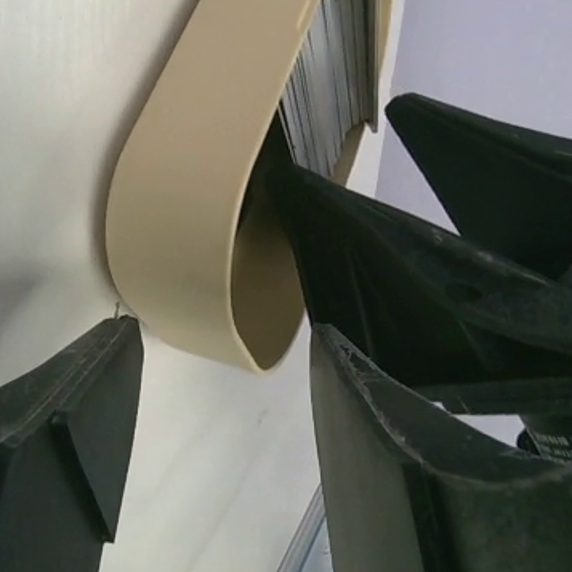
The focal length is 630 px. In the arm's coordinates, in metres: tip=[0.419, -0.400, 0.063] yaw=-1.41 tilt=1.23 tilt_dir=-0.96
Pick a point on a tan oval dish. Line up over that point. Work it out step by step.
Tan oval dish: at (210, 286)
Spot straight below the gripper: (56, 286)
Gap right in the picture ≈ 0.014 m
Gap up in the picture ≈ 0.001 m
Picture right, in the arm's axes = (cos(yaw), sin(yaw)) = (cos(-1.41), sin(-1.41)) = (0.160, -0.987)
Picture up, in the arm's axes = (-sin(yaw), cos(yaw)) = (0.987, 0.160)
Move = gap right × picture right + gap up × picture up = 0.014 × (0.160, -0.987) + 0.001 × (0.987, 0.160) = (0.003, -0.014) m
Target = tip + move = (0.419, -0.400) + (0.003, -0.014) = (0.422, -0.414) m
Distance to move = √(0.003² + (-0.014)²) = 0.014 m
Lined up already (within 0.02 m)? 0.014 < 0.02, so yes
